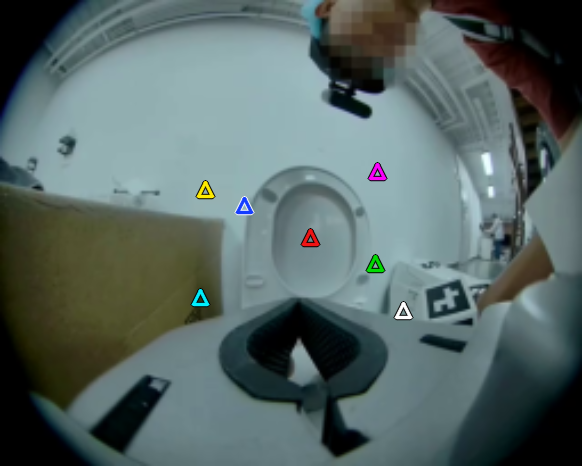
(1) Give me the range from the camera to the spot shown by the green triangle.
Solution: It's about 70.2 cm away.
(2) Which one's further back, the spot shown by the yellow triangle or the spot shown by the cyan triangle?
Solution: The spot shown by the yellow triangle.
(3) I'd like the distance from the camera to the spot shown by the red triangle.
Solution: Estimated at 34.7 cm.
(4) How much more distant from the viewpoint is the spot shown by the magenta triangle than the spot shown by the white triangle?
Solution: 15.1 cm behind.
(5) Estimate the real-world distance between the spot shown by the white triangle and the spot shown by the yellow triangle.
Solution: It's about 109.9 cm.
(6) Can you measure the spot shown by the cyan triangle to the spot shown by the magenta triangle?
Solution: 98.5 cm
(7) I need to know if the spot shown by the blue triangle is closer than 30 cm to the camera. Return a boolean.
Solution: false
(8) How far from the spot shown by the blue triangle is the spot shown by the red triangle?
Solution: The distance is about 30.5 cm.
